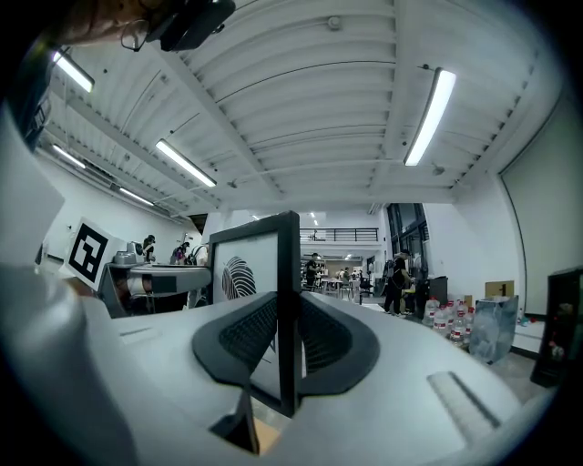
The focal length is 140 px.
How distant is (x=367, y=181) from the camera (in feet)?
7.464

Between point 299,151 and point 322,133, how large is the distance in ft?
1.438

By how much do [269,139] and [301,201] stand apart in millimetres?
1450

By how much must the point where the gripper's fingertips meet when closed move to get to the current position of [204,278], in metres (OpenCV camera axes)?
(-0.103, 0.011, 0.046)

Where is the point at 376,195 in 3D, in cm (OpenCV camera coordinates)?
(165.1, -62.8, 235.9)

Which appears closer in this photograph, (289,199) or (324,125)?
(324,125)

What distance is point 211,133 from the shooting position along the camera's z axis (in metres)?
1.530

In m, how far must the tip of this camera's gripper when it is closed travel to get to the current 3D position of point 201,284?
0.115

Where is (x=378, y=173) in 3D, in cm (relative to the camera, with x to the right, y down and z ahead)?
(137.6, -85.6, 186.3)

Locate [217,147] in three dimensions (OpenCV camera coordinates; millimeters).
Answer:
(-1133, -1234, 1798)

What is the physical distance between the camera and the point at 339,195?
2.597 meters

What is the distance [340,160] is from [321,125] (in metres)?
0.679

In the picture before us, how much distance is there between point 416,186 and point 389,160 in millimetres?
1353

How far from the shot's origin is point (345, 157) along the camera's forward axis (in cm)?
184.3

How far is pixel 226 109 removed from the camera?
1.219 m

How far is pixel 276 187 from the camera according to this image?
108.78 inches

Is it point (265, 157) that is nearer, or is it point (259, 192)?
point (265, 157)

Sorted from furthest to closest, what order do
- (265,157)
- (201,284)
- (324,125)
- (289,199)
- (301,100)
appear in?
(289,199)
(265,157)
(324,125)
(301,100)
(201,284)

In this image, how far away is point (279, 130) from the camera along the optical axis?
1.528 meters

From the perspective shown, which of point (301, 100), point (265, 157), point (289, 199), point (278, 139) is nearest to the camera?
point (301, 100)

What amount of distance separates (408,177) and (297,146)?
206.1 cm

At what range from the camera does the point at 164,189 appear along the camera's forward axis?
3003mm

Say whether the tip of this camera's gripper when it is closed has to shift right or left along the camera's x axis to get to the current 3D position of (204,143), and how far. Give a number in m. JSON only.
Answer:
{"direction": "left", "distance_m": 1.302}

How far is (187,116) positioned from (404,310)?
571.5 centimetres

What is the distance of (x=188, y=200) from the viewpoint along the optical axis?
12.036 ft
